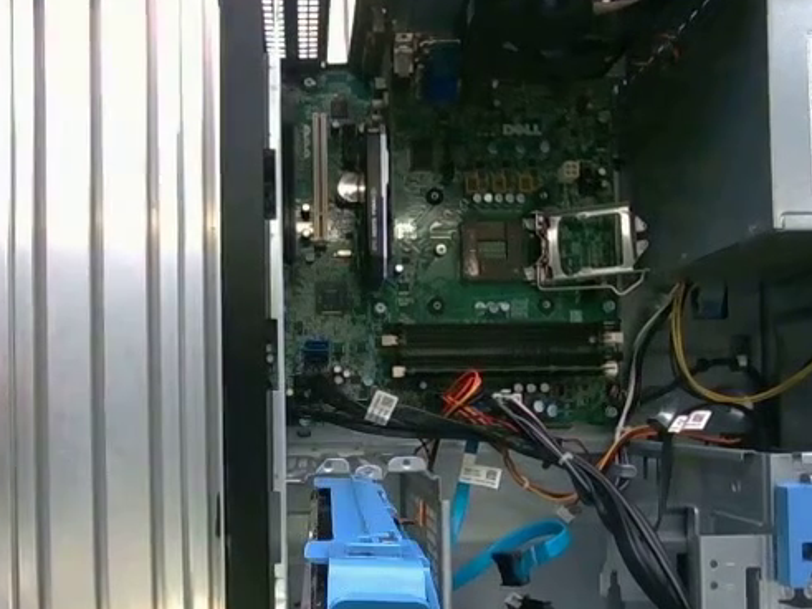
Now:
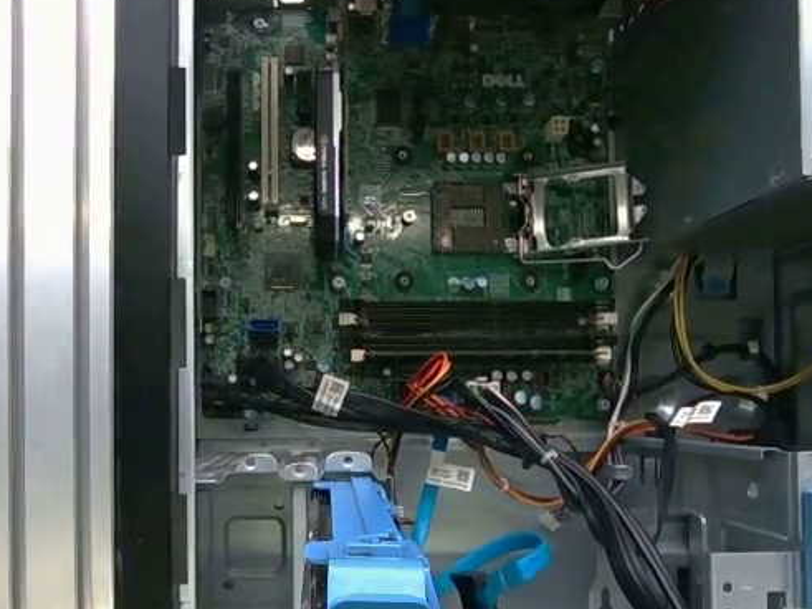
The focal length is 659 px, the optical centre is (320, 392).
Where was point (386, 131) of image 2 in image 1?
[419, 175]
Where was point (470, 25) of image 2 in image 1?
[493, 84]
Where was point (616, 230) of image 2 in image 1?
[621, 261]
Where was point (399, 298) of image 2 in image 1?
[432, 321]
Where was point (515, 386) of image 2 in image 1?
[534, 396]
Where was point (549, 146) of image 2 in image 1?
[562, 186]
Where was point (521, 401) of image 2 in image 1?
[540, 409]
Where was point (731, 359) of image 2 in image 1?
[723, 371]
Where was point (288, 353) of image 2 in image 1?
[337, 369]
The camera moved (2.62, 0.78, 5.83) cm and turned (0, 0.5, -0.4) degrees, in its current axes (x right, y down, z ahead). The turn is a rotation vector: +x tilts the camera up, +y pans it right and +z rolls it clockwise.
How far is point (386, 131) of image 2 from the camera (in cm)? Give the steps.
Same point in image 1: (419, 175)
Lens distortion: small
With the camera's turn undone = (419, 175) rotated by (0, -0.5, 0.4) degrees = (415, 176)
Shift in y = 176 - 131 = 45 px
Pixels from centre = 176 - 392 = -216 px
Depth = (focal length * move down - pixels from centre * move ahead) / shift = (659 * 0.78 - (-216) * 5.83) / 45 = (514.02 - (-1259.28)) / 45 = 1773.3 / 45 = 39.4 cm
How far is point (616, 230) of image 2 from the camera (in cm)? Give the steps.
Same point in image 1: (621, 261)
Lens distortion: small
With the camera's turn undone = (621, 261) rotated by (0, -0.5, 0.4) degrees = (615, 264)
Shift in y = 264 - 230 = 34 px
Pixels from centre = 264 - 392 = -128 px
Depth = (focal length * move down - pixels from centre * move ahead) / shift = (659 * 0.78 - (-128) * 5.83) / 34 = (514.02 - (-746.24)) / 34 = 1260.26 / 34 = 37.1 cm
